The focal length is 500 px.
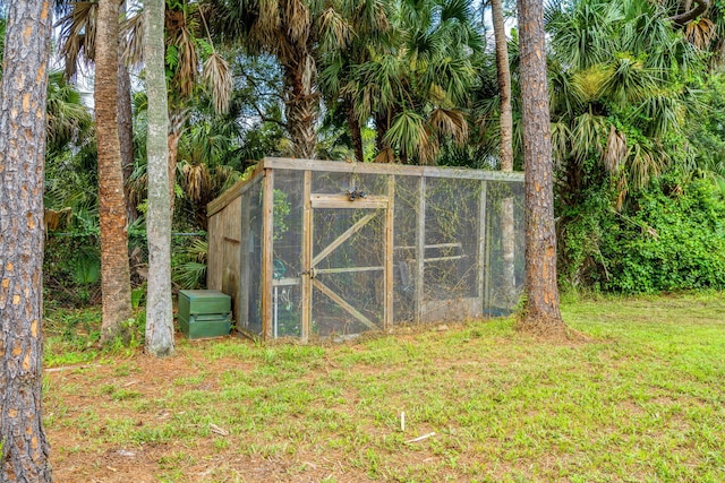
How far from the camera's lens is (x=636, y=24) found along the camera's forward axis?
26.8 feet

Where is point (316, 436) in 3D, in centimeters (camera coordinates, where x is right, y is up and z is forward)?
(-29, -124, 314)

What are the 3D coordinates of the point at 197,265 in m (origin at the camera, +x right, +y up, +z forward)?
(-2.55, -0.37, 7.68)

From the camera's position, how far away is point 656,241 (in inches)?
351

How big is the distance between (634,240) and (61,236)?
31.2 ft

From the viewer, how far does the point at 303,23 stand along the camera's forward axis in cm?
692

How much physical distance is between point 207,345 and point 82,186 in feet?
14.4

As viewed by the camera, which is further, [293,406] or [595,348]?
[595,348]

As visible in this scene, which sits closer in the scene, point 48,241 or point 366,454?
point 366,454

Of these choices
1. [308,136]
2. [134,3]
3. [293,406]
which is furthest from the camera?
[308,136]

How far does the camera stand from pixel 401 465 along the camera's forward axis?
2770 mm

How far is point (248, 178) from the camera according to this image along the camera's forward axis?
5777 millimetres

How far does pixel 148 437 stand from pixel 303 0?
599cm

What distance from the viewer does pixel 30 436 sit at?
2.16m

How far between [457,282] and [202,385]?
143 inches

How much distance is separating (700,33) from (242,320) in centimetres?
996

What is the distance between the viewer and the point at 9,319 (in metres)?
2.11

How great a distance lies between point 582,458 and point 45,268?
7.40 meters

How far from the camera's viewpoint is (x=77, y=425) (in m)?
3.29

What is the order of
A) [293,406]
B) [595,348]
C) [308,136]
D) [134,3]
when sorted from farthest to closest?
1. [308,136]
2. [134,3]
3. [595,348]
4. [293,406]

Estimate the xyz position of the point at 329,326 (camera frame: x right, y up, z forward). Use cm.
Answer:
(-38, -98, 570)

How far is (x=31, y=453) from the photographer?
7.09 ft

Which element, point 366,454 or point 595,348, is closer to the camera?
point 366,454
